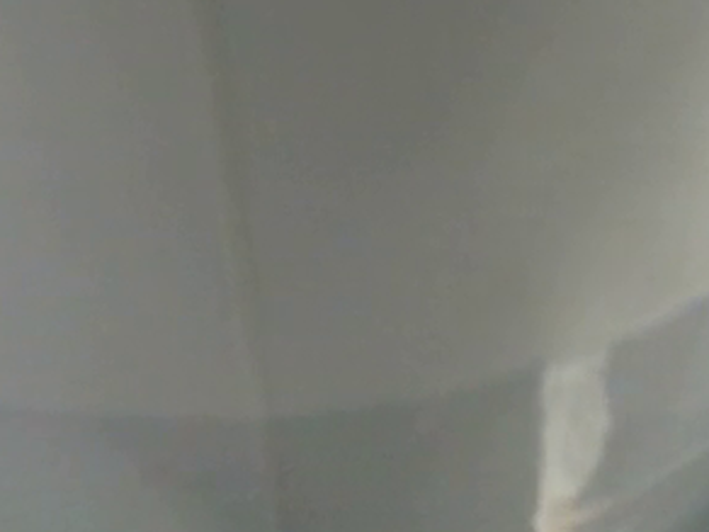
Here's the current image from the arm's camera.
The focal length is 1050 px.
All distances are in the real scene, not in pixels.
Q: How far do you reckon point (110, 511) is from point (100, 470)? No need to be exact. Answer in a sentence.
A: A straight line from point (110, 511) to point (100, 470) would be 3 mm long.
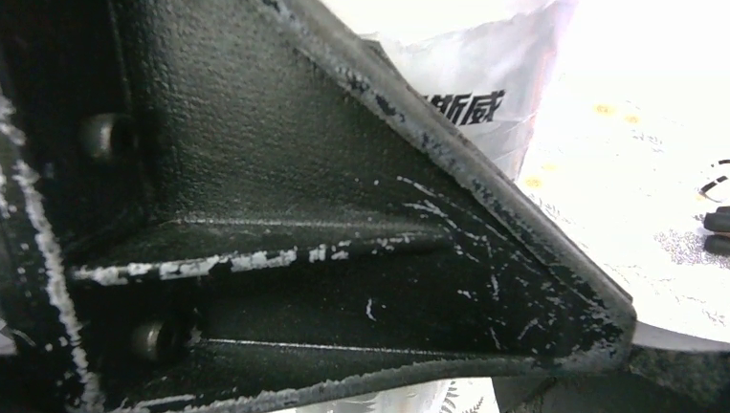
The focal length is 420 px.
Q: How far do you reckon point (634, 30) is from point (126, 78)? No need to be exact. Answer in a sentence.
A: A straight line from point (634, 30) to point (126, 78) would be 716 mm long.
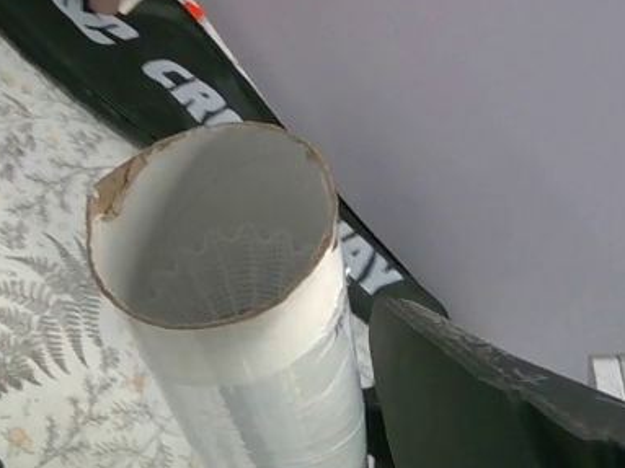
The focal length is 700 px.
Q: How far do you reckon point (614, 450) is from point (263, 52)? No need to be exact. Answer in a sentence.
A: A straight line from point (614, 450) to point (263, 52) would be 842 mm long.
